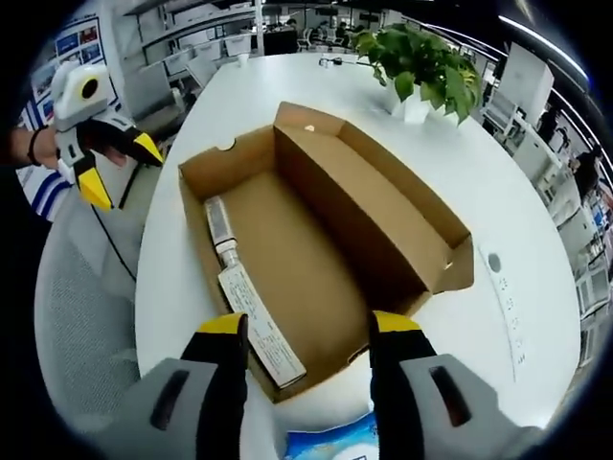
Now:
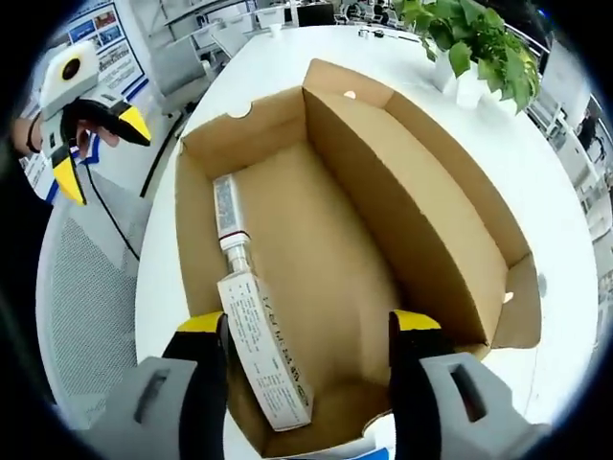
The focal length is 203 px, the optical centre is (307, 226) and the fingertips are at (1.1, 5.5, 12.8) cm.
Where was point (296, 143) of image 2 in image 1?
[268, 170]
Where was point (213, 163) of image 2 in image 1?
[203, 186]
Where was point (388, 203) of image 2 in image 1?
[342, 211]
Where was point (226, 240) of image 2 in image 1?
[221, 245]
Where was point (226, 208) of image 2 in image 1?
[218, 222]
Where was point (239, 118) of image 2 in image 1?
[226, 150]
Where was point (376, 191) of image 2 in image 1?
[333, 202]
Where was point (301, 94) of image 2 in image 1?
[272, 131]
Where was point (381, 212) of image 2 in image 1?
[338, 218]
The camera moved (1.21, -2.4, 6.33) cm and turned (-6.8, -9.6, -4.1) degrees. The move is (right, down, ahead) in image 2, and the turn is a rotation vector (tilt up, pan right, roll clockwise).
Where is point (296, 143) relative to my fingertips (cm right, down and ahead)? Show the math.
Same point in image 1: (268, 170)
Lens distortion: too large to triangulate
Depth by eye ≈ 25.9 cm
Right of the camera ≈ -1.5 cm
Down from the camera ≈ -11.3 cm
From the fingertips = (right, down, depth) - fingertips = (-1.5, -11.3, 25.9) - (1.1, 5.5, 12.8) = (-2.6, -16.8, 13.1) cm
Between the fingers? no
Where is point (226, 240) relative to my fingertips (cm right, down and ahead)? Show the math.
Same point in image 1: (221, 245)
Lens distortion: too large to triangulate
Depth by eye ≈ 18.3 cm
Right of the camera ≈ -7.8 cm
Down from the camera ≈ 1.3 cm
From the fingertips = (right, down, depth) - fingertips = (-7.8, 1.3, 18.3) - (1.1, 5.5, 12.8) = (-8.9, -4.2, 5.5) cm
Between the fingers? no
